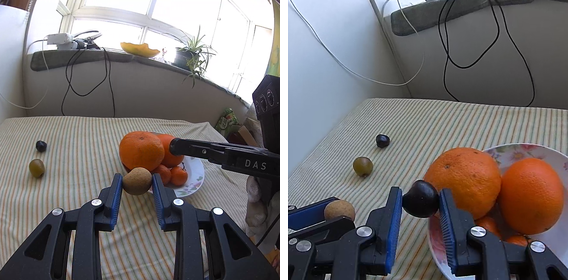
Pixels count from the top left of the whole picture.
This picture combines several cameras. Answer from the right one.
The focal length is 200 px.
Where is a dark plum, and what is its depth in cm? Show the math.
Pixel: (421, 198)
Edges: (410, 214), (433, 187)
Span in the image = √((433 - 410)² + (214 - 187)²) = 35 px
Real span ≈ 2.1 cm
Distance from the camera = focal length · real span / span in the image = 200 · 2.1 / 35 = 12.0 cm
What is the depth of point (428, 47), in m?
0.519
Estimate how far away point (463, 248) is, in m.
0.068
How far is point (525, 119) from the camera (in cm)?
28.1
